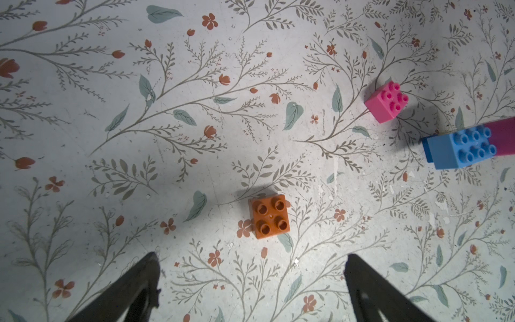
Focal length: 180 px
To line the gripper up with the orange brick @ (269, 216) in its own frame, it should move 1.0 cm right and 2.5 cm down.
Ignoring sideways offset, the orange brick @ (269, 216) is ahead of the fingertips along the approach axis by 6.0 cm.
